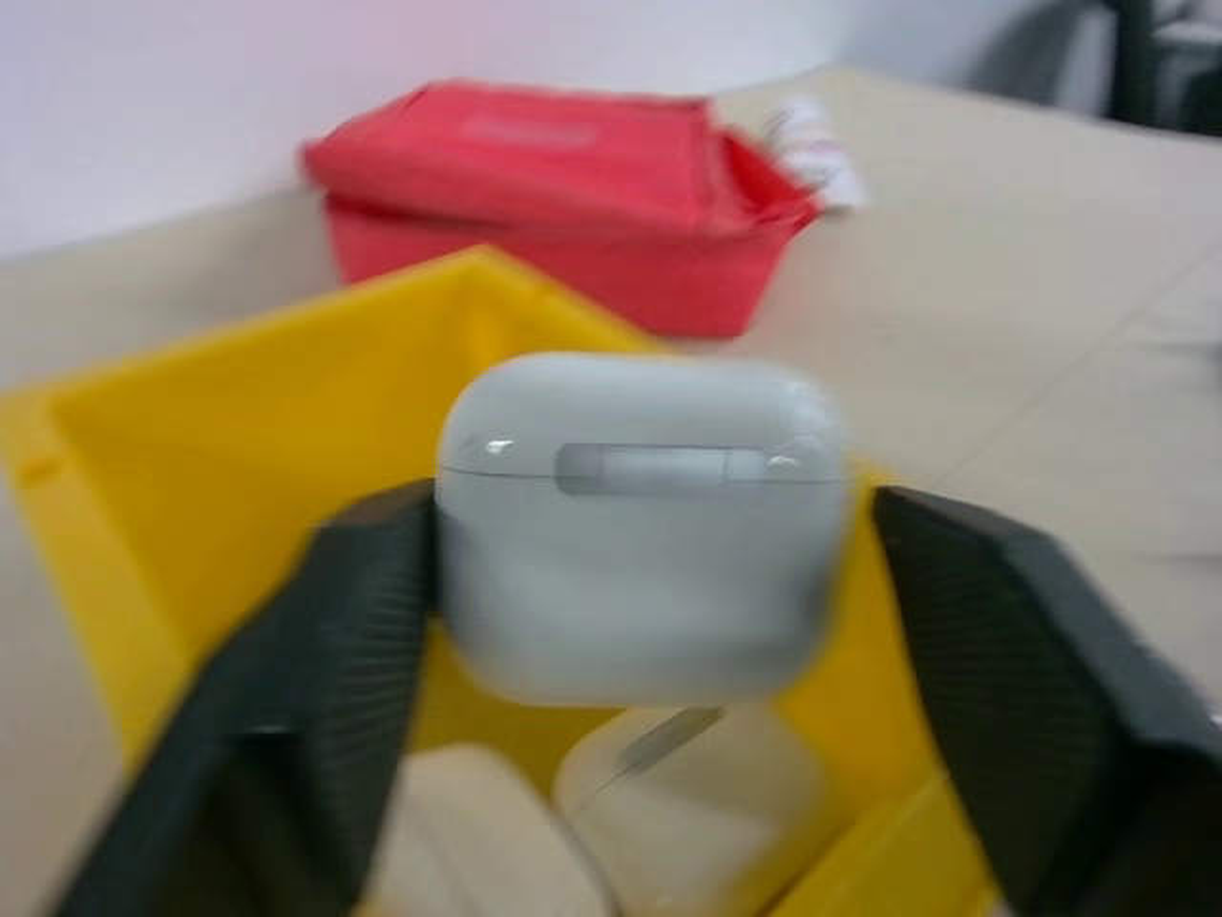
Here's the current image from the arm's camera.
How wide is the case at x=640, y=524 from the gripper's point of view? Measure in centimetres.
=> Roughly 4.9 cm
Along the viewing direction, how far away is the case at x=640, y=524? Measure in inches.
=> Roughly 3.5 in
